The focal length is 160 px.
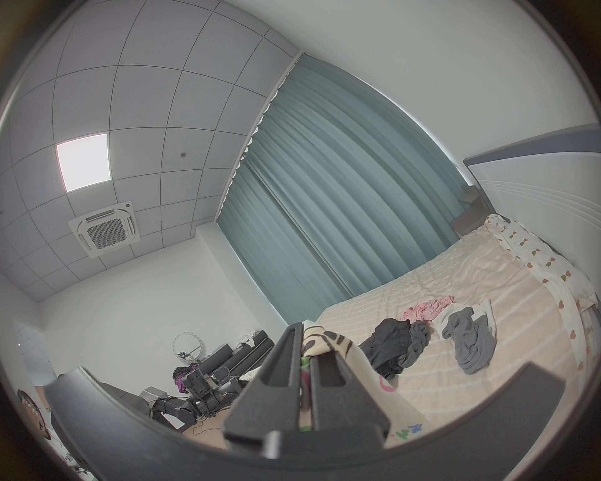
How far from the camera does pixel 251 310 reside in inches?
108.78

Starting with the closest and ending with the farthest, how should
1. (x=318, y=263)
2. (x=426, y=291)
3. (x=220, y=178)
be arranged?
(x=426, y=291), (x=318, y=263), (x=220, y=178)

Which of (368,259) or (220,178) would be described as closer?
(368,259)

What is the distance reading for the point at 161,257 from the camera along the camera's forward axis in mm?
2583

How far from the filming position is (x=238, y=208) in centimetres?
274.9

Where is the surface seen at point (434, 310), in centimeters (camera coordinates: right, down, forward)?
(64.2, 33.9, 59.6)

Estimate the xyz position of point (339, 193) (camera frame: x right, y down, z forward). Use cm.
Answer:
(42.0, -48.8, 166.5)

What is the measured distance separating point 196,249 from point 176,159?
2.043 meters

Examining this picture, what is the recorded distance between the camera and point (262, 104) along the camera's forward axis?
1.735m

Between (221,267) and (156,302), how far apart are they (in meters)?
1.382

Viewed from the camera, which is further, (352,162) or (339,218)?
(339,218)

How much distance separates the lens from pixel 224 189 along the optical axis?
2.749 m

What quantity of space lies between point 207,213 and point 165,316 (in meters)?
2.082

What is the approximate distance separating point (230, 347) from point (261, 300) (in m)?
1.029

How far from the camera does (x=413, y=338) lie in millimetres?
551

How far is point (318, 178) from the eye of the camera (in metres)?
1.743

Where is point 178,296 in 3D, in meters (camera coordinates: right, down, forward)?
(-2.218, 1.027, 2.421)

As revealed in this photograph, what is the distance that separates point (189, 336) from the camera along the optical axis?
2.163m

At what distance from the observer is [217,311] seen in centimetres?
266.9

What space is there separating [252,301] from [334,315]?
1.843 meters

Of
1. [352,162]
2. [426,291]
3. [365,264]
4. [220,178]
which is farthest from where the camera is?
[220,178]

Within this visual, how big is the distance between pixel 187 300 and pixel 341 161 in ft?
10.730

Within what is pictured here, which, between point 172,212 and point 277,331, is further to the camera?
point 277,331
